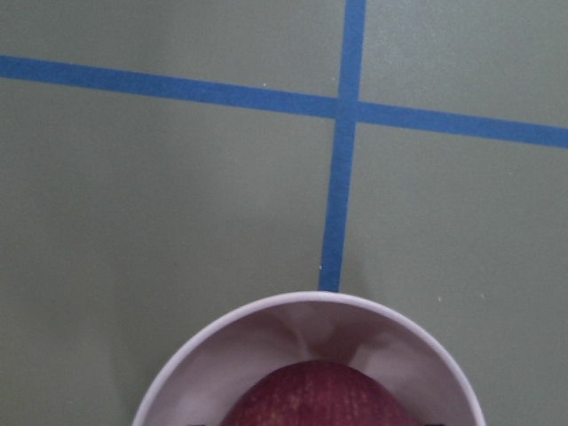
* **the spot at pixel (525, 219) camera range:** 0.199 m
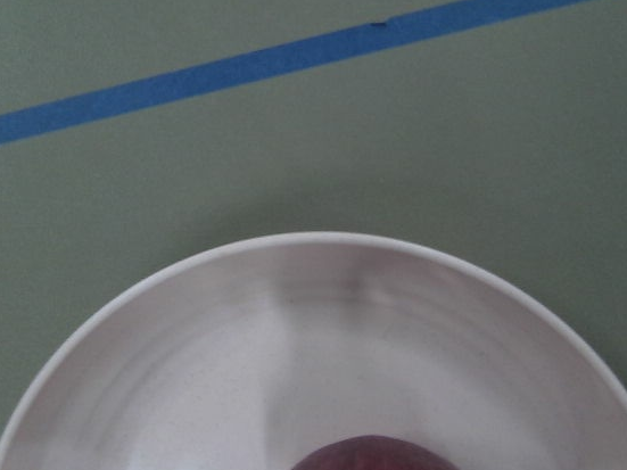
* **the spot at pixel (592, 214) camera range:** 0.168 m
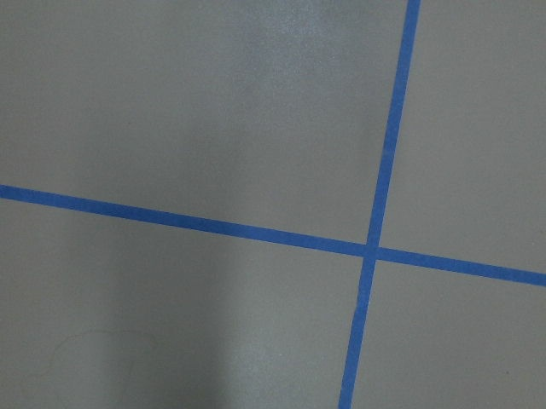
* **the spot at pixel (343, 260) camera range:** 0.307 m
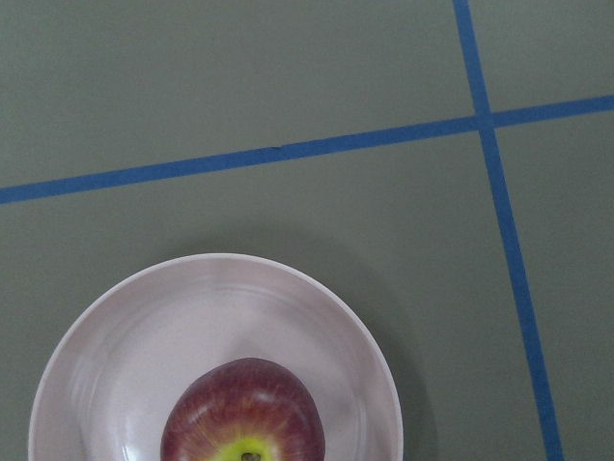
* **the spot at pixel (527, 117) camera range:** 0.286 m
